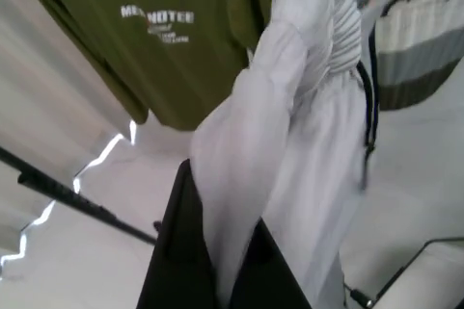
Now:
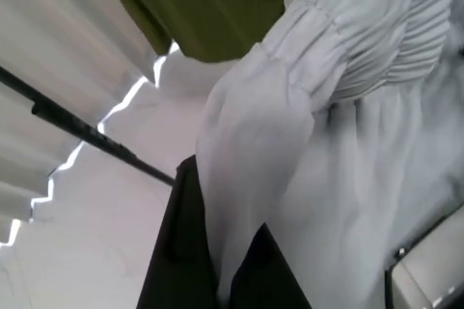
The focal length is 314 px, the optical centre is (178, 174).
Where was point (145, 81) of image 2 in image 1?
[121, 138]
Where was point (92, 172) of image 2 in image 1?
[67, 227]
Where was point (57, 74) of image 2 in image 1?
[35, 133]
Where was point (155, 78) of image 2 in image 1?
[131, 136]
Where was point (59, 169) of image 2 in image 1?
[33, 224]
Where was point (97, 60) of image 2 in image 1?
[75, 119]
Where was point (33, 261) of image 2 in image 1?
out of view
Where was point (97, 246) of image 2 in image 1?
[72, 306]
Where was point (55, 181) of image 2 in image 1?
[28, 237]
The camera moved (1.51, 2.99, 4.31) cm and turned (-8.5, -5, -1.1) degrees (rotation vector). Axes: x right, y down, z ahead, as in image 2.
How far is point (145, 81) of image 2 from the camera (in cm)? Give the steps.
In image 1: (121, 138)
Lens distortion: small
Corrected for the turn = (121, 138) rotated by (8.5, 5, 1.1) degrees = (149, 89)
Shift in y = 89 - 81 = 8 px, too small to triangulate
Estimated depth ~ 152.1 cm
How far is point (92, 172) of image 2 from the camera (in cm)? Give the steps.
In image 1: (67, 227)
Lens distortion: small
Corrected for the turn = (67, 227) rotated by (8.5, 5, 1.1) degrees = (98, 177)
Shift in x = 98 - 92 = 6 px, too small to triangulate
Estimated depth ~ 152.4 cm
